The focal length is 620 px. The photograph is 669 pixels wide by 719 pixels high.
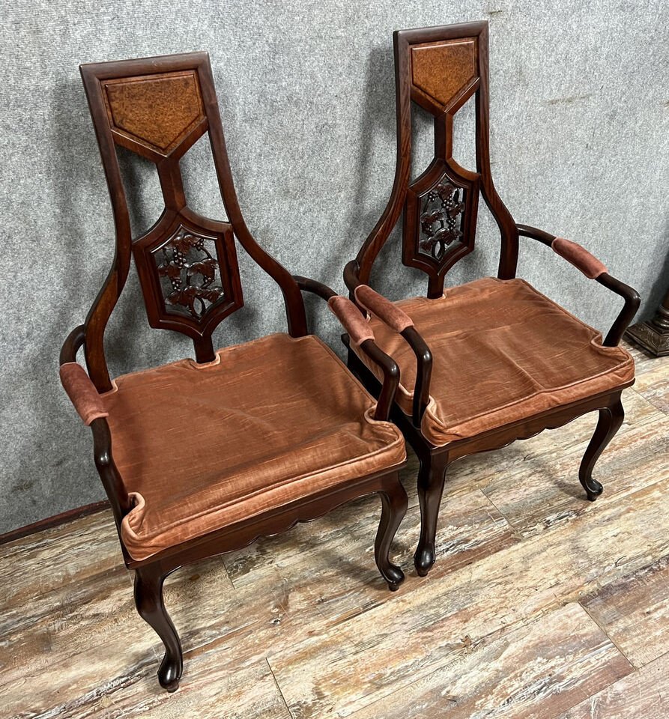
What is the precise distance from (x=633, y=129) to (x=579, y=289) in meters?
0.58

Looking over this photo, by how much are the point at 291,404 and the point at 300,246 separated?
0.50 metres

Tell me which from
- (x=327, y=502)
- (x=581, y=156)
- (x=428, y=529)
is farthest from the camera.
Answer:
(x=581, y=156)

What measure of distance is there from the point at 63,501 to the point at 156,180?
99 cm

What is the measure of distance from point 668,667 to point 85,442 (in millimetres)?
1612

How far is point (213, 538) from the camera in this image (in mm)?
1253

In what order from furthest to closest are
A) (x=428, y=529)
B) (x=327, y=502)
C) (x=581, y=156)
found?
1. (x=581, y=156)
2. (x=428, y=529)
3. (x=327, y=502)

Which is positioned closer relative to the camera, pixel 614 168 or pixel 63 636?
pixel 63 636

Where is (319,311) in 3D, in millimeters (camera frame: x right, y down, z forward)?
(-46, -146, 1901)

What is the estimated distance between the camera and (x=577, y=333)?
167cm

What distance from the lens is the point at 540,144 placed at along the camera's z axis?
1907mm

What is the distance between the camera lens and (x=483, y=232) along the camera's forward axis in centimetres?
199

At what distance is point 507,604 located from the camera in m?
1.61

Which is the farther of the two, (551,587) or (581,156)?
(581,156)

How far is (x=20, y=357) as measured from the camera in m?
1.56

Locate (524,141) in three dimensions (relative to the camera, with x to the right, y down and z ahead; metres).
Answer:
(0.57, -0.66, 1.88)

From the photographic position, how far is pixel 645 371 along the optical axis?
2.40 m

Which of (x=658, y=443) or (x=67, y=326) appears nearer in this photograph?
(x=67, y=326)

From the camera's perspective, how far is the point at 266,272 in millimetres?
1594

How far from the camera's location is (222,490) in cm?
124

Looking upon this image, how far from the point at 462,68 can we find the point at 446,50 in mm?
69

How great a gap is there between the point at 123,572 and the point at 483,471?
112cm

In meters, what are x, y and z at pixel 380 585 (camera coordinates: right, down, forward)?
(0.12, 0.61, 1.67)
